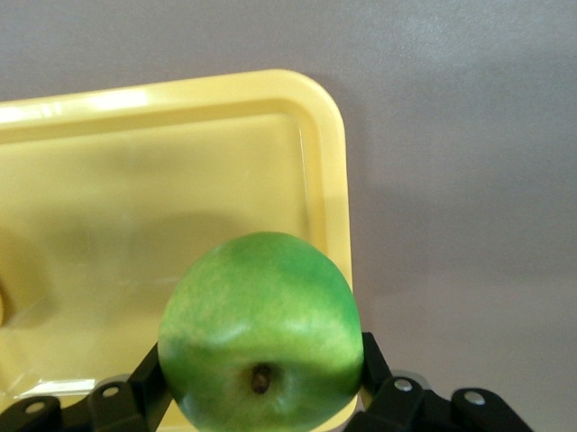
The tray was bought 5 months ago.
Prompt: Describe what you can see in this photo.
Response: A green apple sits between two black gripper fingers at the bottom of the view. Behind it is a shiny yellow tray with rounded corners, resting on a plain grey surface. Part of another object just shows at the left edge.

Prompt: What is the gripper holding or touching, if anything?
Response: A green apple

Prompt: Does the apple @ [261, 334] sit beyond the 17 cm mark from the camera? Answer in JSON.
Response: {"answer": false}

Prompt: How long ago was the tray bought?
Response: 5 months ago

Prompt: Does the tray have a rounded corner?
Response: Yes, it does.

